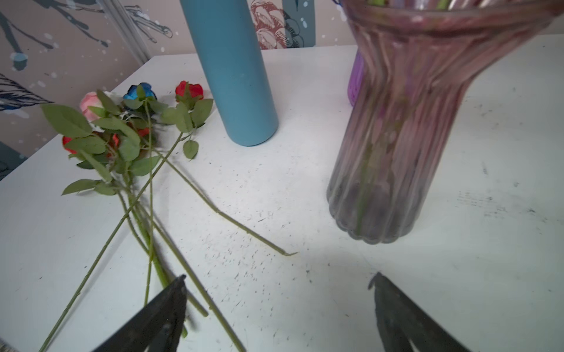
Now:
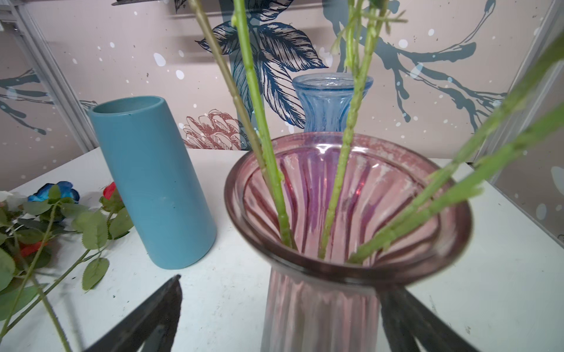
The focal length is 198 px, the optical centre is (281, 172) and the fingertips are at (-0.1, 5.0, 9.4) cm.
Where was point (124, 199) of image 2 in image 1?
[209, 77]
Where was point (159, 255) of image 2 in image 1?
[237, 133]
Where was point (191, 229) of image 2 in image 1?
[261, 110]
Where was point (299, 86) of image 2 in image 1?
out of view
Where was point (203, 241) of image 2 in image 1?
[270, 123]
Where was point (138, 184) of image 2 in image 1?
[222, 59]
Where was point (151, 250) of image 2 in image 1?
[230, 129]
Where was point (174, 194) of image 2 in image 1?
[249, 72]
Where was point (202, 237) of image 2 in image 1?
[268, 122]
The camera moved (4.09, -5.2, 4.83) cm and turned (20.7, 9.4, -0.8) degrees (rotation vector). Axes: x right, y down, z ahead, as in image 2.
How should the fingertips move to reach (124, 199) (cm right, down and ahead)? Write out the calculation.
Match in image 1: (209, 77)
Lens distortion: small
Corrected for the turn = (209, 77) rotated by (-20.7, -9.4, 0.8) degrees = (180, 150)
Parallax in x = 180 - 124 = 56 px
Pixels from centre = 180 - 281 = -101 px
Depth = (focal length × move right - pixels from centre × move ahead) / parallax = (198 × 4.09 - (-101) × 4.83) / 56 = (809.82 - (-487.83)) / 56 = 1297.65 / 56 = 23.2 cm
Right of the camera ≈ -18.4 cm
Down from the camera ≈ 2.9 cm
Offset = (right, down, depth) - fingertips = (-18.4, 2.9, 23.2) - (-0.1, 5.0, 9.4) = (-18.3, -2.1, 13.8) cm
Is that point where the fingertips would close? no
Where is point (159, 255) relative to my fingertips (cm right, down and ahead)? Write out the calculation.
Match in image 1: (237, 133)
Lens distortion: small, but non-square pixels can throw off triangulation
Depth by eye ≈ 27.1 cm
Right of the camera ≈ -16.8 cm
Down from the camera ≈ 10.6 cm
Offset = (right, down, depth) - fingertips = (-16.8, 10.6, 27.1) - (-0.1, 5.0, 9.4) = (-16.7, 5.6, 17.7) cm
Is that point where the fingertips would close? no
